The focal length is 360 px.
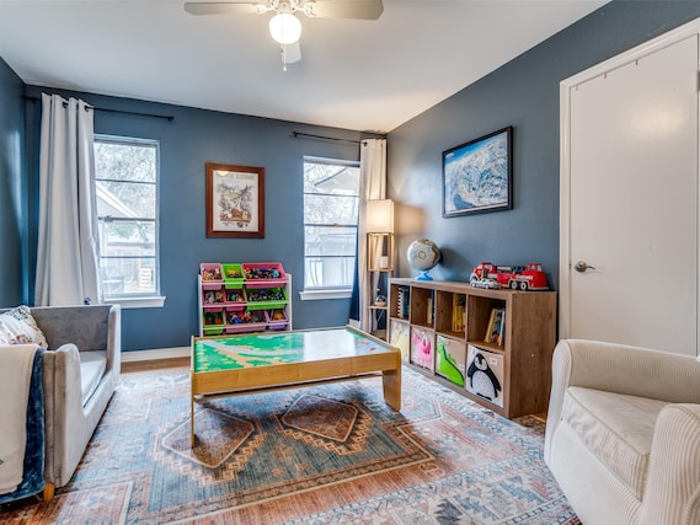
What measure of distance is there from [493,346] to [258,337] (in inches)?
66.4

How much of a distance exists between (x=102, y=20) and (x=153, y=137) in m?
1.32

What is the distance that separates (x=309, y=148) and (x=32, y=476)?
3586 millimetres

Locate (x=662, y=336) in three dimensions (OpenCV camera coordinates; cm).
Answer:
(166, 39, 198)

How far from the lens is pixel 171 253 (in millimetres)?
3529

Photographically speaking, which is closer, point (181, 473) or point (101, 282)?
point (181, 473)

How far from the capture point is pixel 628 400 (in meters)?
1.43

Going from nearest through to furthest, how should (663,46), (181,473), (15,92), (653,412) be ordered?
(653,412) → (181,473) → (663,46) → (15,92)

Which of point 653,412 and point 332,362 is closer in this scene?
point 653,412

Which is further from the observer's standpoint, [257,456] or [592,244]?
[592,244]

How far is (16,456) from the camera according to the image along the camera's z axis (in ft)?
4.45

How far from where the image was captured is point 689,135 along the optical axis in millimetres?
1869

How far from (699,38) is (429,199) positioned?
7.06 ft

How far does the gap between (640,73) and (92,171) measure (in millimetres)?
4089

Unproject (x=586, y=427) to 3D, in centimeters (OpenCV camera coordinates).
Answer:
(86, 60, 135)

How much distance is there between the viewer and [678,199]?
1911 millimetres

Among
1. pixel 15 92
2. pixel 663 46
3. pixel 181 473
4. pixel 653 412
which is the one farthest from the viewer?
pixel 15 92

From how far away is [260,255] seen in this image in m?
3.90

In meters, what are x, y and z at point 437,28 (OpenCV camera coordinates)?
(0.57, -1.53, 2.38)

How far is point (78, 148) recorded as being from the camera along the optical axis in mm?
3048

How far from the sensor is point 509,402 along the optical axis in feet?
7.59

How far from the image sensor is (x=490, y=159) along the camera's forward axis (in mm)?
2976

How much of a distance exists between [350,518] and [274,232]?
3.00 m
